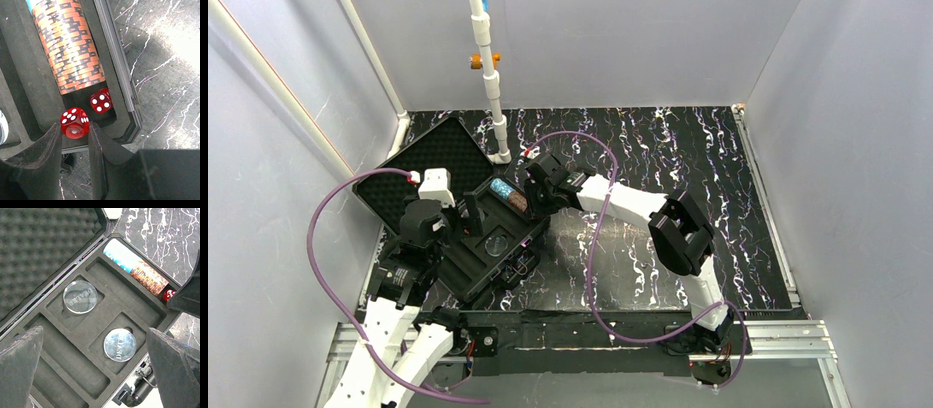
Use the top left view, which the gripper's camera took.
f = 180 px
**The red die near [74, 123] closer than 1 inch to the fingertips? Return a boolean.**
true

